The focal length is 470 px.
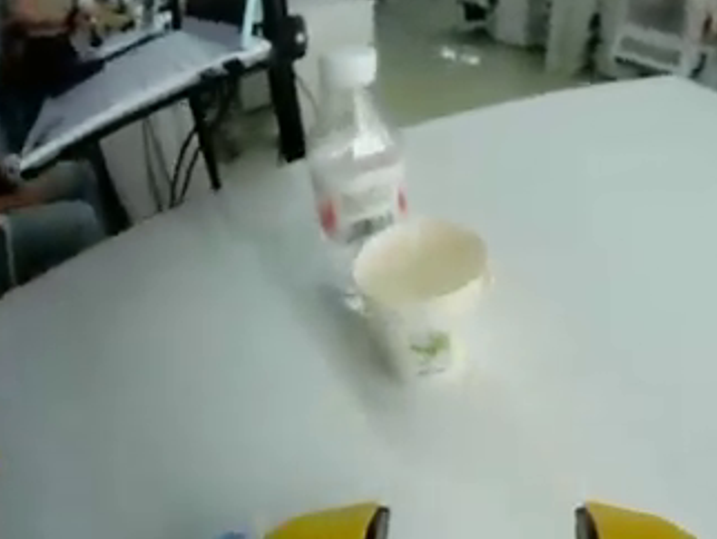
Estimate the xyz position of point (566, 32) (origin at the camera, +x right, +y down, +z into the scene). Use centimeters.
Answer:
(135.9, -169.0, 275.7)

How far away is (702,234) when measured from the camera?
1.157 ft

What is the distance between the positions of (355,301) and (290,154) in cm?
37.9

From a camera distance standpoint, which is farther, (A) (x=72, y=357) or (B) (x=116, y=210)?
(B) (x=116, y=210)

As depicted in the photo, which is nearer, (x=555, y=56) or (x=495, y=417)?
(x=495, y=417)

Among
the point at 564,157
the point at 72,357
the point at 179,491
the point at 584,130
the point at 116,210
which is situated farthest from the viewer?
the point at 116,210

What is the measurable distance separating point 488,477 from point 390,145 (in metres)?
0.192

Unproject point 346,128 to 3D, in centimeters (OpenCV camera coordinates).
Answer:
(-0.9, -7.8, 25.5)

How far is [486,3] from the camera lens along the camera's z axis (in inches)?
138.27

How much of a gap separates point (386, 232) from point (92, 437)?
245 millimetres

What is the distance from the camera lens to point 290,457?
252 mm

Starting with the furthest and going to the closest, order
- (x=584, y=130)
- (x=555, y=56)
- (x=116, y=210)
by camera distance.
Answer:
1. (x=555, y=56)
2. (x=116, y=210)
3. (x=584, y=130)

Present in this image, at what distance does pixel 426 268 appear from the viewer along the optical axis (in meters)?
0.263

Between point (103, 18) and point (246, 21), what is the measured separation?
8.900 ft

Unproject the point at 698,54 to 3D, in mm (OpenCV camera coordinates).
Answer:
(1704, -1185, 1815)

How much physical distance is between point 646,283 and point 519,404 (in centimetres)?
15.8

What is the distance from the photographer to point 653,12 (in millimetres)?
1838

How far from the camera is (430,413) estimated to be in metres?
0.263

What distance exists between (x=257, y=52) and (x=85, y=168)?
1.469 meters

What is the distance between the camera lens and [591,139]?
518 mm

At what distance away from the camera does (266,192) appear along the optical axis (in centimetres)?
49.0

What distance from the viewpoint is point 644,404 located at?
0.778 feet
